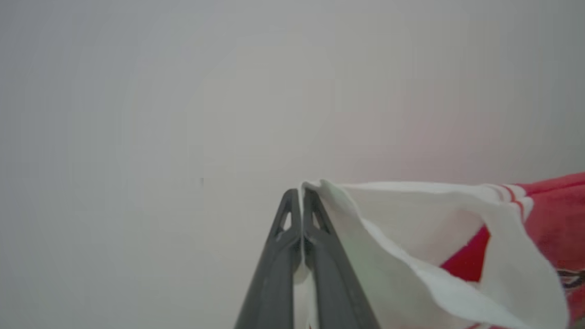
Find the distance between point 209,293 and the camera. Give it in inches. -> 14.7 inches
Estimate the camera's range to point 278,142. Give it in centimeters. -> 35.8 centimeters
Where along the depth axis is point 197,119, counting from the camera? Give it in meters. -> 0.352 meters
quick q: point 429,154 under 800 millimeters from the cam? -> Yes
